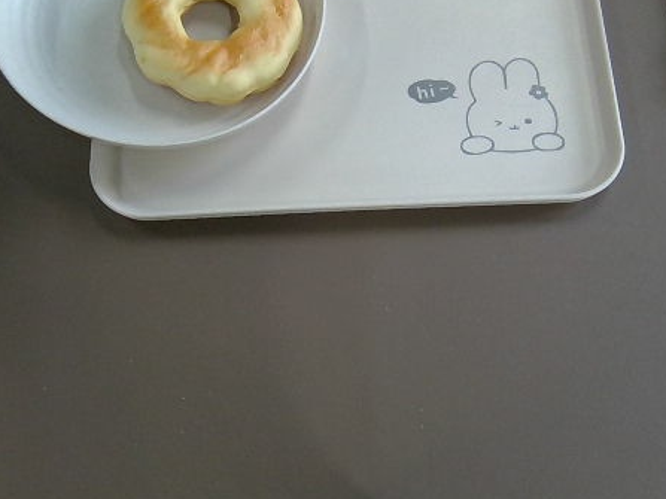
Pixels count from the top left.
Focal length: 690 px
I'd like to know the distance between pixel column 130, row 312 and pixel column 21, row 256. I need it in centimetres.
approx 7.5 centimetres

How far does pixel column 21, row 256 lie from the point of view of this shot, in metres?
Maybe 0.396 metres.

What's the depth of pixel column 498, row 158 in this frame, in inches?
Around 16.1 inches.

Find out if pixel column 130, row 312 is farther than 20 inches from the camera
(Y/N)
N

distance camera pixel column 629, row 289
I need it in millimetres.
Somewhere near 385 millimetres.

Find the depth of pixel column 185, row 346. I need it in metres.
Estimated at 0.377 metres.

